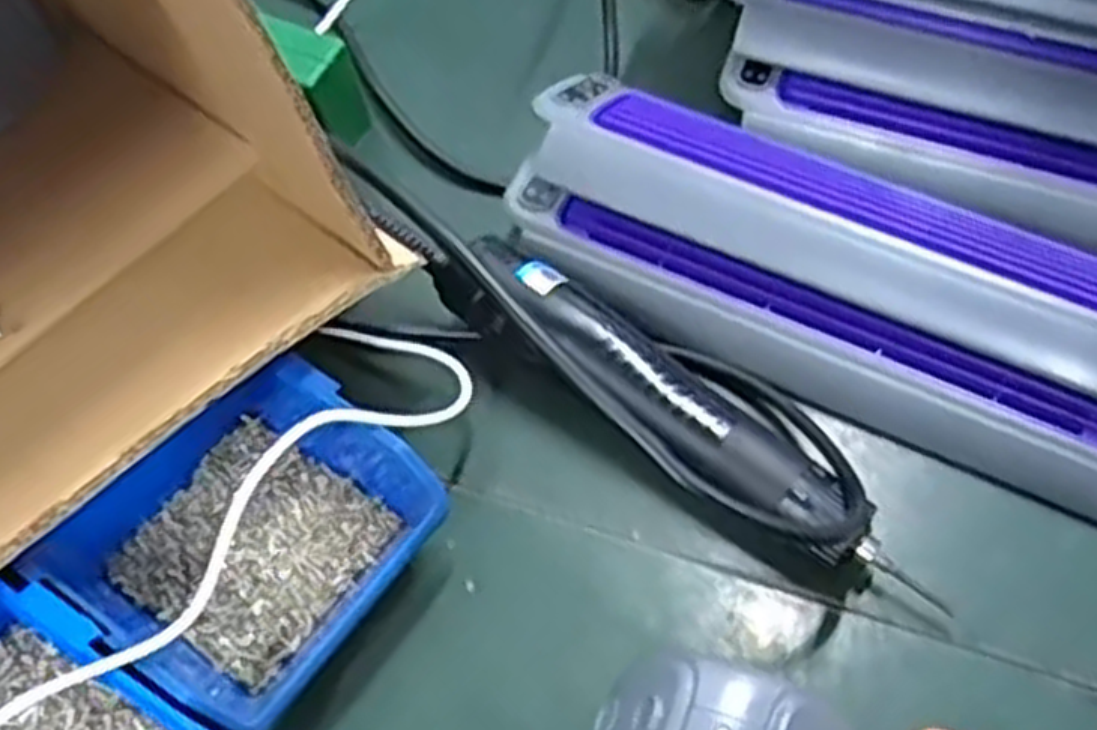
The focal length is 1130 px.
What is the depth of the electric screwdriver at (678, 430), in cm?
44.7
